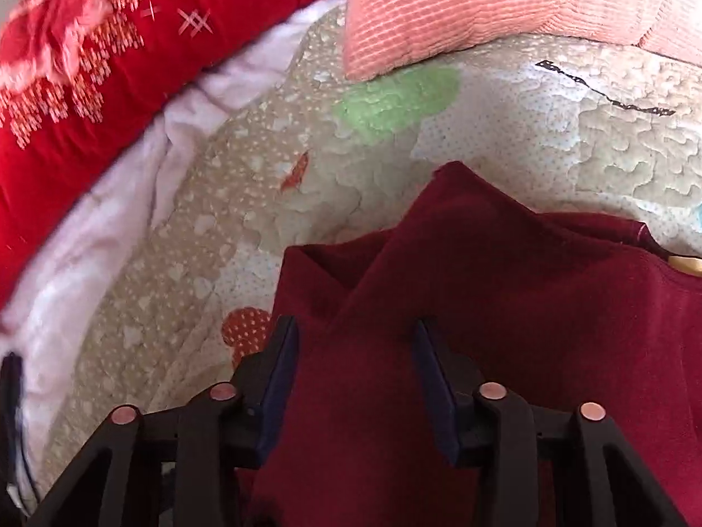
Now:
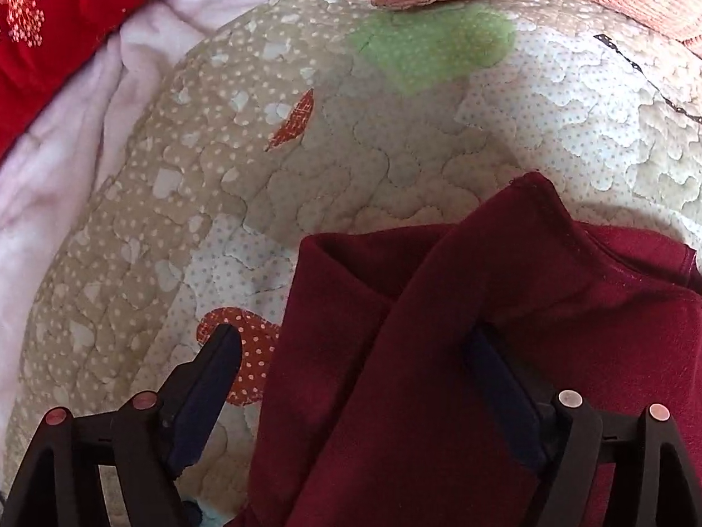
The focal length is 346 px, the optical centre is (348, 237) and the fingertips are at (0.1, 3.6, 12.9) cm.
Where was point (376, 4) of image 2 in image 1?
[349, 79]
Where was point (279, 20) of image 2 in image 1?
[283, 99]
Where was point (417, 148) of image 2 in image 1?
[382, 182]
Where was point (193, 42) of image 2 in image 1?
[221, 121]
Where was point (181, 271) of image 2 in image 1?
[212, 283]
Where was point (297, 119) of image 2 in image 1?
[297, 172]
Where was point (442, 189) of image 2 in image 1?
[400, 210]
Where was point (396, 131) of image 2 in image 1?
[366, 172]
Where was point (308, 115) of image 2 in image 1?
[304, 169]
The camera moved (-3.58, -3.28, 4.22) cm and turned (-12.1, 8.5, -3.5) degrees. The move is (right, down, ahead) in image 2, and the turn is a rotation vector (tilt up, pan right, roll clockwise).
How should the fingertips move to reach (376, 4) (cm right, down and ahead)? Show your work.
Same point in image 1: (349, 79)
Lens distortion: noticeable, but triangulation still works here
With the camera's turn undone = (349, 79) rotated by (12.1, -8.5, 3.5) degrees = (307, -24)
Parallax in x = 307 - 376 = -69 px
Pixels from centre = 307 - 348 = -41 px
Depth = (focal length × move right - pixels from centre × move ahead) / parallax = (346 × (-3.58) - (-41) × 4.22) / (-69) = (-1238.68 - (-173.02)) / (-69) = -1065.66 / (-69) = 15.4 cm
Right of the camera ≈ 1.5 cm
Down from the camera ≈ -12.5 cm
From the fingertips = (right, down, depth) - fingertips = (1.5, -12.5, 15.4) - (0.1, 3.6, 12.9) = (1.4, -16.1, 2.5) cm
Would the fingertips close on that exact spot? no
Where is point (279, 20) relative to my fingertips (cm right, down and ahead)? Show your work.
Same point in image 1: (283, 99)
Lens distortion: too large to triangulate
Depth ≈ 17.2 cm
Right of the camera ≈ -4.1 cm
Down from the camera ≈ -12.8 cm
From the fingertips = (right, down, depth) - fingertips = (-4.1, -12.8, 17.2) - (0.1, 3.6, 12.9) = (-4.2, -16.4, 4.3) cm
Would the fingertips close on that exact spot? no
